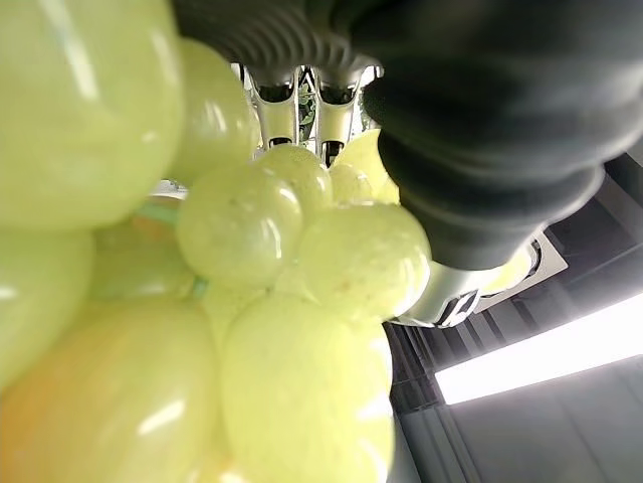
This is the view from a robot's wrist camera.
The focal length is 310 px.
1. How far away does the spot at pixel x=554, y=192 sit from the point where this was shot? Tell me briefly.
Estimated at 6.6 cm.
2. Give the depth of the spot at pixel x=482, y=67 relative to the camera. Tell me briefly.
Maybe 4.9 cm.
3. How far into the scene is the spot at pixel x=527, y=237, counting from the camera? Tell me briefly.
About 7.9 cm from the camera.
